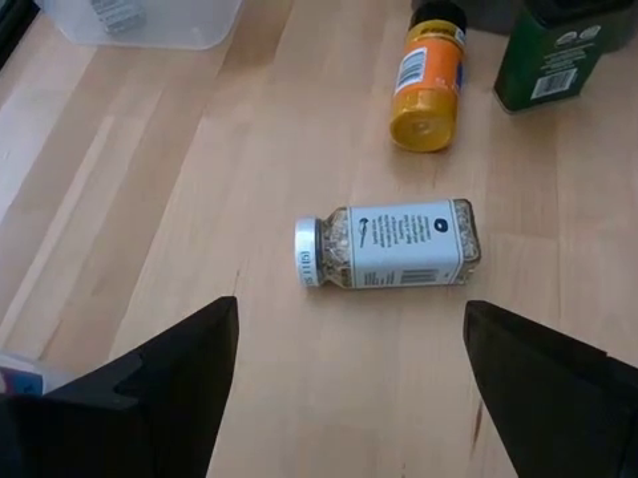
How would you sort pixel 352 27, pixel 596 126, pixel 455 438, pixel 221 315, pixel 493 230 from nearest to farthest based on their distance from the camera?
1. pixel 221 315
2. pixel 455 438
3. pixel 493 230
4. pixel 596 126
5. pixel 352 27

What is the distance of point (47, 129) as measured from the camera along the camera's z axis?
1.286 feet

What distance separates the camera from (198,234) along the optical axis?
32.5cm

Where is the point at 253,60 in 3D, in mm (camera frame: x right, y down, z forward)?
(-62, -167, 400)

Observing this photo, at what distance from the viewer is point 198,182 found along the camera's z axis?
34.6 cm

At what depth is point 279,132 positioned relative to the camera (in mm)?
360

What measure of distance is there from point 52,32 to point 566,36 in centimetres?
49.1

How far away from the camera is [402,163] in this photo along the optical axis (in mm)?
333

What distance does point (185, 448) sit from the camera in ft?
0.239

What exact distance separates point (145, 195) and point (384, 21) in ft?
0.882

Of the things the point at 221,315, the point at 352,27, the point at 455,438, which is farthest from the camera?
the point at 352,27

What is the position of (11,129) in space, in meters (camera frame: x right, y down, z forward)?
(-0.295, -0.105, 0.397)

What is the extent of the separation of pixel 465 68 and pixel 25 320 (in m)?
0.403

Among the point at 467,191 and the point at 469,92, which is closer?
the point at 467,191

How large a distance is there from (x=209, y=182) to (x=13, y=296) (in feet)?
0.571

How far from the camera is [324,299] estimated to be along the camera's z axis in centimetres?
29.2

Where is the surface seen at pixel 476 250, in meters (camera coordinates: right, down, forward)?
(0.090, 0.007, 0.251)

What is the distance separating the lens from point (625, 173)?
1.014 feet

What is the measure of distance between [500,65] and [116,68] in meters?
0.357

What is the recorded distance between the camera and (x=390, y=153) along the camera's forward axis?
33.8 centimetres

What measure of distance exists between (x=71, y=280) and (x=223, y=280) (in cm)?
12.2

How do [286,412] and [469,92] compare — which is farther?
[469,92]

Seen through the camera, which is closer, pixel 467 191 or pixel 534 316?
pixel 534 316
